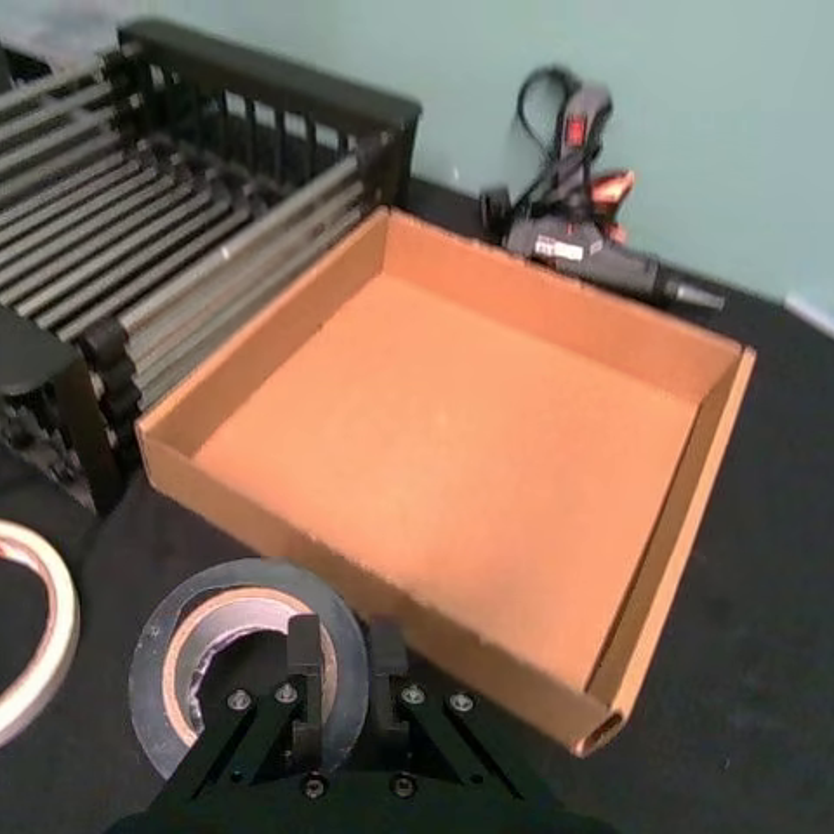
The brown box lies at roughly 33.9 centimeters from the camera.
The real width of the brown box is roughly 20.3 centimeters.
